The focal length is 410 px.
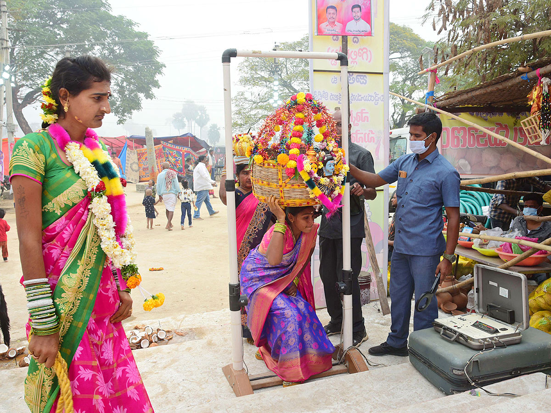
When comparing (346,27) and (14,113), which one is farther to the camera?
(14,113)

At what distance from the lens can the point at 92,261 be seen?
78.5 inches

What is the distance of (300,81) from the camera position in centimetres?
2875

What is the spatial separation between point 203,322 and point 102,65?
11.3 ft

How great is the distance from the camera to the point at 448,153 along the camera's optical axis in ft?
19.2

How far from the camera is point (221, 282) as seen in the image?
6953 millimetres

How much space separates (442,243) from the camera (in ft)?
11.1

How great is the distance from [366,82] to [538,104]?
1.79m

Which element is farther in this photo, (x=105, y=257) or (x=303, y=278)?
(x=303, y=278)

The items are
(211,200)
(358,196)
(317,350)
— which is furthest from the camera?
(211,200)

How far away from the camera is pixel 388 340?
372cm

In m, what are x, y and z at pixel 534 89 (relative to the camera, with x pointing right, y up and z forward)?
(2.47, 1.12, 3.96)

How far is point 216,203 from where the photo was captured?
763 inches

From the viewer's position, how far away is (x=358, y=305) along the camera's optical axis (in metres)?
3.93

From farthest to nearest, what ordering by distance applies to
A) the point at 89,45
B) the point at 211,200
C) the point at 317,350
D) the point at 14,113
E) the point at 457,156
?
1. the point at 89,45
2. the point at 14,113
3. the point at 211,200
4. the point at 457,156
5. the point at 317,350

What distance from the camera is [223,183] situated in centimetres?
440

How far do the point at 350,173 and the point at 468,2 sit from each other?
12.7ft

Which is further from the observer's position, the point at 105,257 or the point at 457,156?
the point at 457,156

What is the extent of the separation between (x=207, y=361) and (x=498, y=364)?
7.46 feet

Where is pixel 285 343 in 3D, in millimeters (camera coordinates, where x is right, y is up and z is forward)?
(73, -1008, 3061)

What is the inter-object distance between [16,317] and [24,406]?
300cm

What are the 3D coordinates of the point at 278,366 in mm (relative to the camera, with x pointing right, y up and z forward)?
(19, -1203, 3117)

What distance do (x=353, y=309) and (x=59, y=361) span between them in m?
2.70
